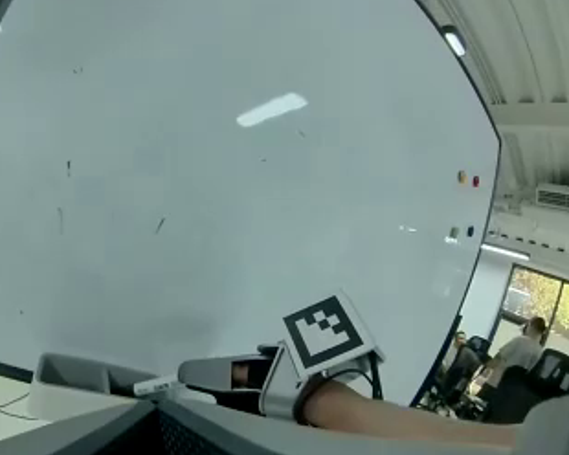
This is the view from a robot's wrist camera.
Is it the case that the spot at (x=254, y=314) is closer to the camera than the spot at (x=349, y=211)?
Yes.
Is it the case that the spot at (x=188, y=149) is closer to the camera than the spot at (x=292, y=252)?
Yes.
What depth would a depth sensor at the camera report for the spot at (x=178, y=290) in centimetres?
31.4
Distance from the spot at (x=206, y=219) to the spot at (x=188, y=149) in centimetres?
8.5
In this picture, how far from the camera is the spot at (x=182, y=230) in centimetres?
30.7
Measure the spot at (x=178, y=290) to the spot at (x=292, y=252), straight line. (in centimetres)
17.2
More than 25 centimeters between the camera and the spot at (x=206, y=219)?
Yes.
